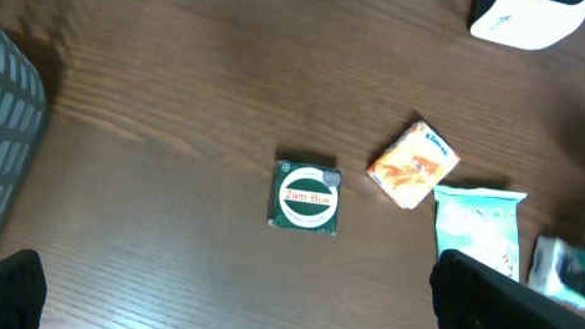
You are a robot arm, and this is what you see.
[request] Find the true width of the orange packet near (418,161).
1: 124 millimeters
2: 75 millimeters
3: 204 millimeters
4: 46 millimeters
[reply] 2
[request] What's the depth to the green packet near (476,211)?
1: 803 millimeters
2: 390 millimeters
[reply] 2
